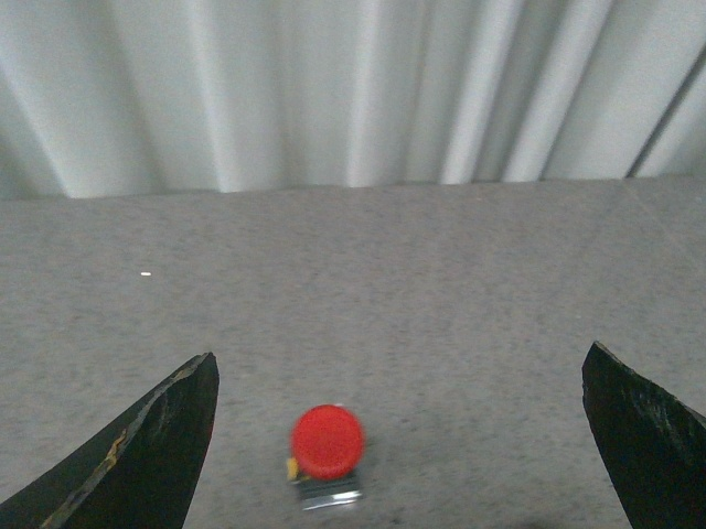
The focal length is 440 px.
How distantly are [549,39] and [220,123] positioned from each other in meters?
0.335

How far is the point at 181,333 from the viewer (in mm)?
359

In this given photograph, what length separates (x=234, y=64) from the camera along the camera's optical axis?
40.0 cm

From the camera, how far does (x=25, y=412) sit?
0.997ft

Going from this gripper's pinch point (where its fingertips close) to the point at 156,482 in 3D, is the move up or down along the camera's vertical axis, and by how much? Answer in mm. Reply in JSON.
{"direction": "down", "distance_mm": 17}

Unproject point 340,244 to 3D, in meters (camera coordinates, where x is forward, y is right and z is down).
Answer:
(0.451, -0.013, -0.027)

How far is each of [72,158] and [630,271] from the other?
575 mm

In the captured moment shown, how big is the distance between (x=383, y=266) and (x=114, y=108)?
0.993 ft

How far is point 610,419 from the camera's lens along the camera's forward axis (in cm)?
8.8

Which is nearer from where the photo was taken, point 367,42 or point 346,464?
point 346,464

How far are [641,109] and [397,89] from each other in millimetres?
289

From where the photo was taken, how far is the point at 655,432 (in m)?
0.076

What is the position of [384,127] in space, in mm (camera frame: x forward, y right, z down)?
(472, 34, -154)

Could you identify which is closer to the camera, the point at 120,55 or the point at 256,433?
the point at 256,433

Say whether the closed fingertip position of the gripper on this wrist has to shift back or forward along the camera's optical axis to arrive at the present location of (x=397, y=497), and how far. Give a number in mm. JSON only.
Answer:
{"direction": "forward", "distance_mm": 175}

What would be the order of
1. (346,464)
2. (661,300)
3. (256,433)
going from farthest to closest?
(661,300), (256,433), (346,464)

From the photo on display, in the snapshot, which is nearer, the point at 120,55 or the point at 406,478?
the point at 406,478

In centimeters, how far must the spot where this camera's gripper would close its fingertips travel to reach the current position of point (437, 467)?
22.6

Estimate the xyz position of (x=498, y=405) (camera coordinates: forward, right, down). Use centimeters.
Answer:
(32.9, 10.9, 10.1)

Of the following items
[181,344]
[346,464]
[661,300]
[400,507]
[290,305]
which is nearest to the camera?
[346,464]

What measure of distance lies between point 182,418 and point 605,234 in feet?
1.697

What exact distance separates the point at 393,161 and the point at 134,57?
0.279 metres

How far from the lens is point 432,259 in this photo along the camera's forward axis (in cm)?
44.0

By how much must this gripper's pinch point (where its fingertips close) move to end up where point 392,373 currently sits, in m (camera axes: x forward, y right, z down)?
(0.241, 0.020, 0.061)

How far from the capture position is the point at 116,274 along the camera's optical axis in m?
0.403

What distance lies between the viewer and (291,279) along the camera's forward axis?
41.1cm

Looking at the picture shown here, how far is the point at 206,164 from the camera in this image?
1.533ft
